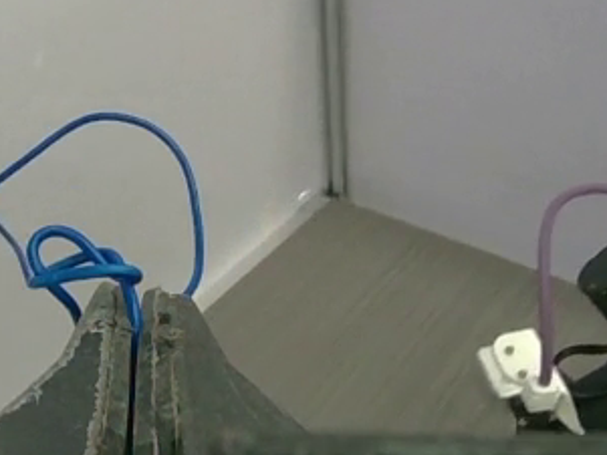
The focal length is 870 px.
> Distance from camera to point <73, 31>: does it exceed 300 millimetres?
yes
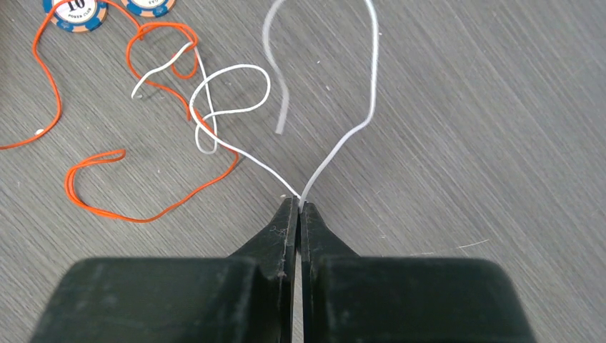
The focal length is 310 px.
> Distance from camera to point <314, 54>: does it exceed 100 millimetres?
yes
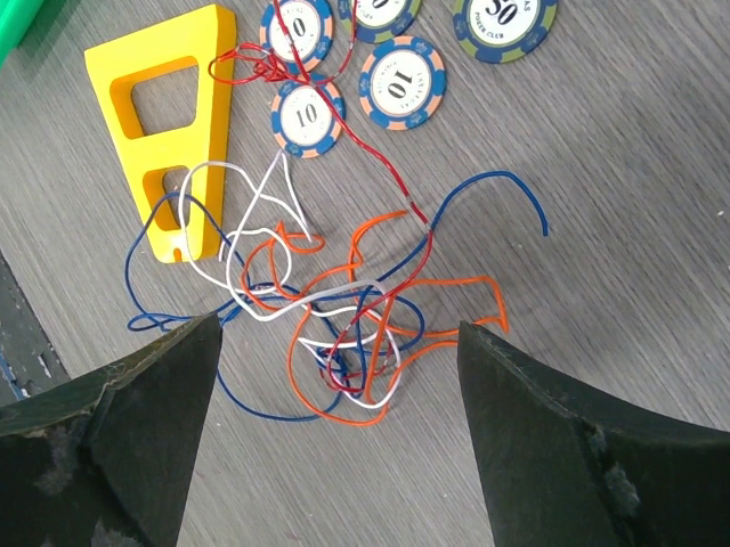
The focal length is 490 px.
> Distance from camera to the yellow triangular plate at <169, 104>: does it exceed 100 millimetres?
yes
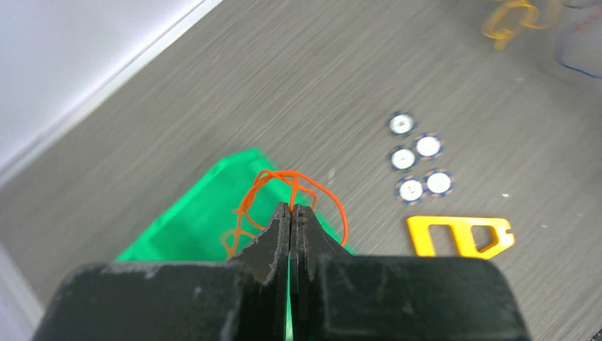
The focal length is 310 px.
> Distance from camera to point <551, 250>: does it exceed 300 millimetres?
yes
